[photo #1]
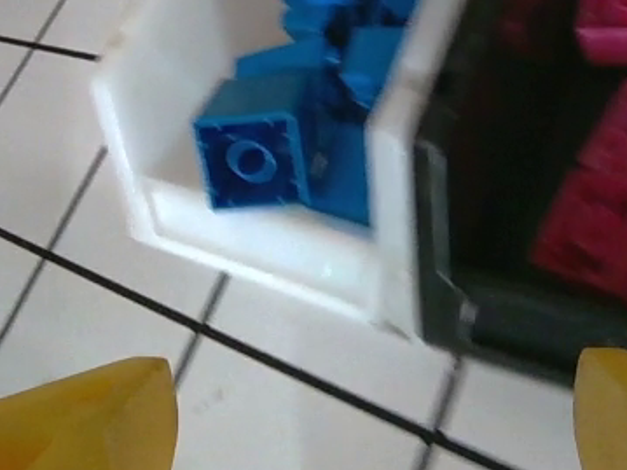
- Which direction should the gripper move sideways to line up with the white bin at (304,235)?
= left
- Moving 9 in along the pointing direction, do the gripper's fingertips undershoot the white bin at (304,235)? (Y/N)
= N
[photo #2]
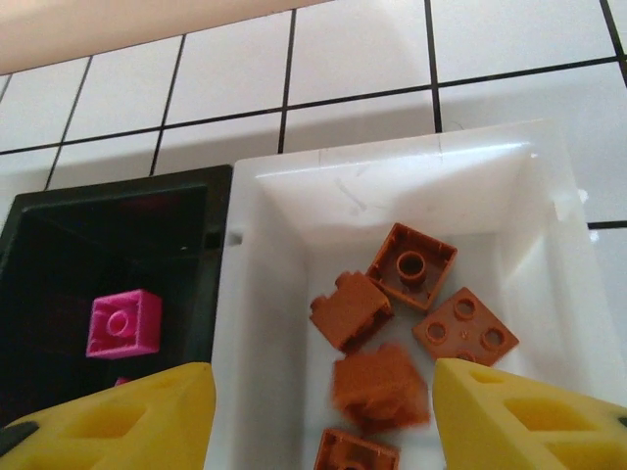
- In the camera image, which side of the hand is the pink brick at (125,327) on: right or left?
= left
